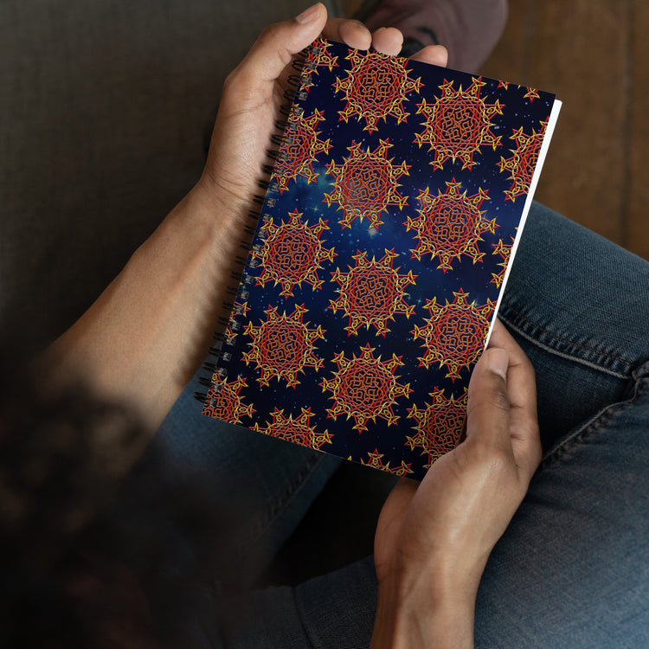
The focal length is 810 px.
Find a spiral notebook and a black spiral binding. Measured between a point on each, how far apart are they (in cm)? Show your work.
Spiral notebook: at (377, 257), depth ≈ 41.7 cm
Black spiral binding: at (253, 230), depth ≈ 47.7 cm
Offset in the image plane ≈ 7.2 cm
Depth offset = 47.7 - 41.7 = 6.0 cm
Total distance = sqrt(offset in the image plane^2 + depth offset^2) = sqrt(7.2^2 + 6.0^2) = 9.4 cm
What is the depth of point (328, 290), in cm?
42.3
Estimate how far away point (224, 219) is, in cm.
47.3
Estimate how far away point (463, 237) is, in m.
0.409
